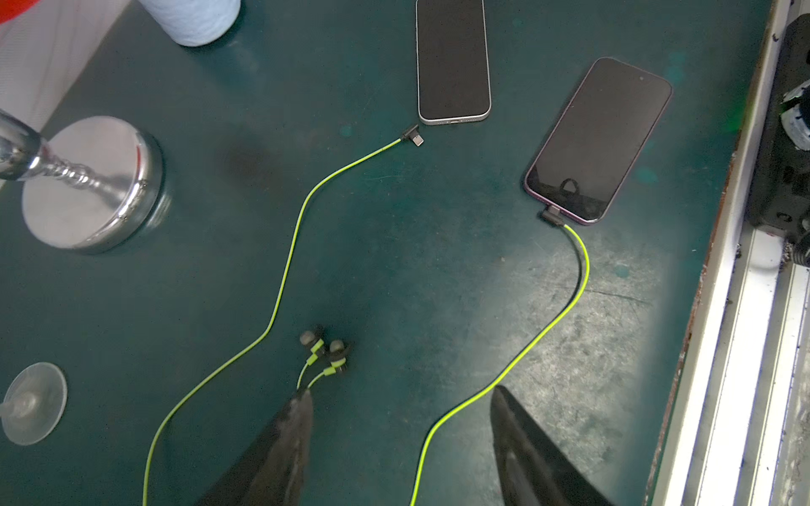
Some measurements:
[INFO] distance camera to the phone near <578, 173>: 25 centimeters
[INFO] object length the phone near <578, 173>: 15 centimeters
